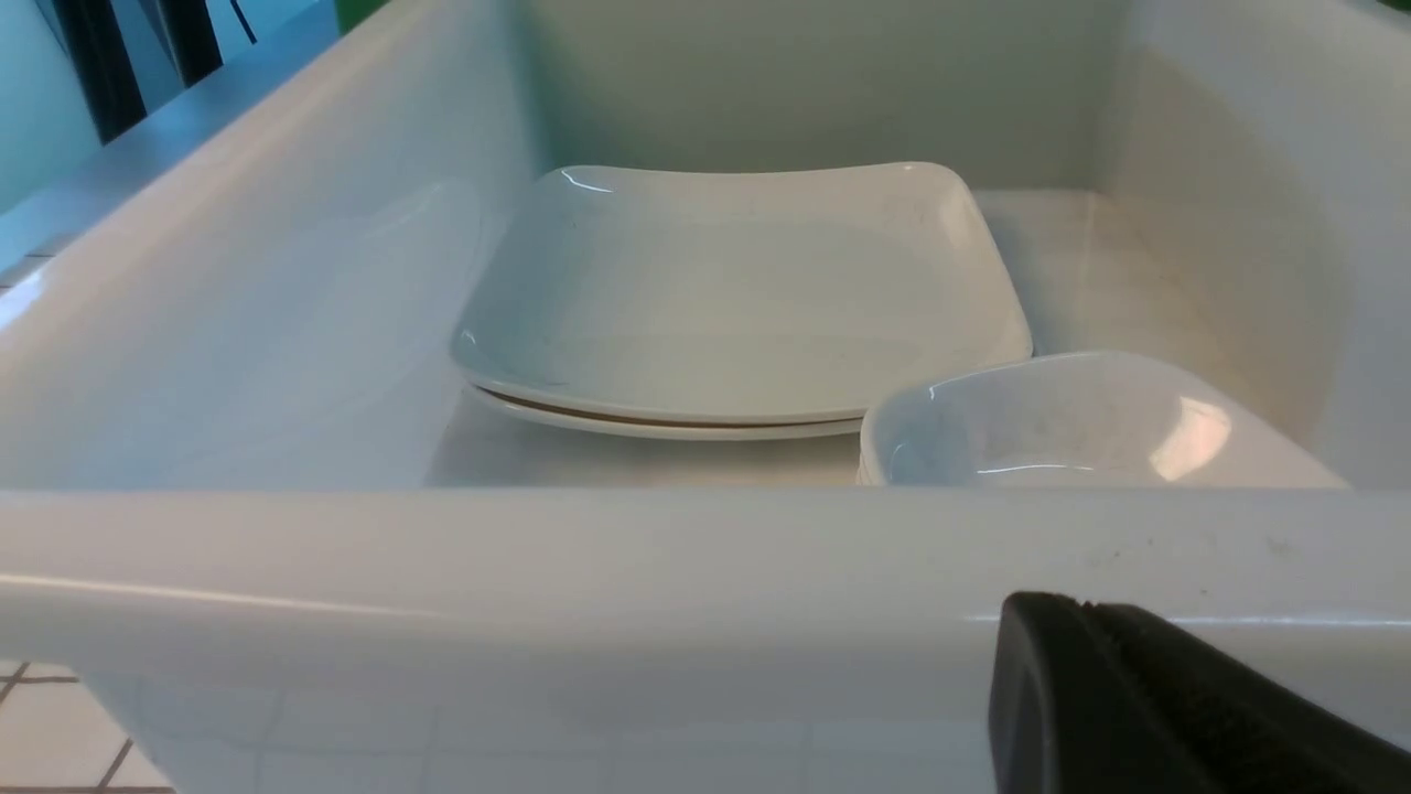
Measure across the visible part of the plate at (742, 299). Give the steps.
Real size ≈ 24.1 cm
Opposite edges: (471, 297), (1015, 292)
Apparent size = √((1015 − 471)² + (297 − 292)²) = 544 px
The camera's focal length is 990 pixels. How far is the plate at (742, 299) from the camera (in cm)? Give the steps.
Distance from the camera = focal length × real size / apparent size = 990 × 24.1 / 544 = 43.9 cm
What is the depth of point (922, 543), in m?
0.130
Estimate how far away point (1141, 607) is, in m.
0.122
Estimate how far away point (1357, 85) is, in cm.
34.9
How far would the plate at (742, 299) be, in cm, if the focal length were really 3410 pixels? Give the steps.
Distance from the camera = focal length × real size / apparent size = 3410 × 24.1 / 544 = 151.1 cm
